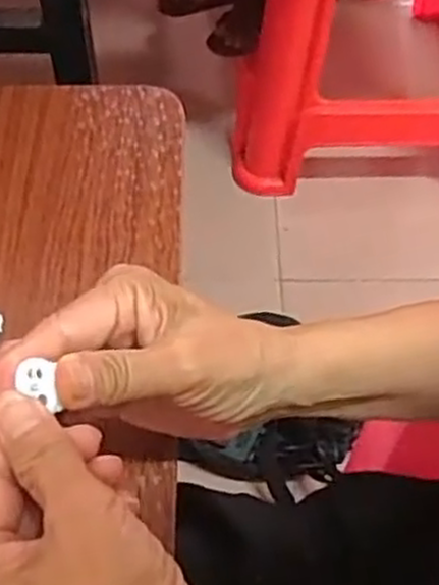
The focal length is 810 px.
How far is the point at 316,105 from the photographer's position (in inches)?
41.53

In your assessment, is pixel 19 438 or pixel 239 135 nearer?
pixel 19 438

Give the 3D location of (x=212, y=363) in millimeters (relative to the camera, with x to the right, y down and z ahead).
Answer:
(-3, 28, 325)

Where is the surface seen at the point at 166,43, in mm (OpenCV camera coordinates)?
(-87, -410, 1322)

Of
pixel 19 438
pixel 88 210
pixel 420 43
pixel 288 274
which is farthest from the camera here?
pixel 420 43

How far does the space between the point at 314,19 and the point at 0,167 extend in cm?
61.1

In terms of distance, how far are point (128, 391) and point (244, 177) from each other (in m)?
0.870

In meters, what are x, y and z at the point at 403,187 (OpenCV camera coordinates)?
(0.269, -0.154, 1.184)

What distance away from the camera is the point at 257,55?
1071 mm

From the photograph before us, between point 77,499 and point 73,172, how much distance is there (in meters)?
0.271

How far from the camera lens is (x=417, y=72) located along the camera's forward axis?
55.00 inches

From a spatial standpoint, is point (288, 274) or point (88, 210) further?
point (288, 274)

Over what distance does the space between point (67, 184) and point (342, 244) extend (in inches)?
26.59

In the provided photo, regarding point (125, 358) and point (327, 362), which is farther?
point (327, 362)

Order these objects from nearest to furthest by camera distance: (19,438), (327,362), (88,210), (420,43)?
(19,438) → (327,362) → (88,210) → (420,43)

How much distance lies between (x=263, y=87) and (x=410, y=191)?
27.1cm

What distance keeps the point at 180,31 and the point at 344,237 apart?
1.522 feet

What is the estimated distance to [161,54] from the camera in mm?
1328

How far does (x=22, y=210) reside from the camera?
46.9 centimetres

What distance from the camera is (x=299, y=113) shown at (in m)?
1.073

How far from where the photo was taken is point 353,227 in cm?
113.4

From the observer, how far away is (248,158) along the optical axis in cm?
115.0

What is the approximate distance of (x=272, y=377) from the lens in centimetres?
34.9
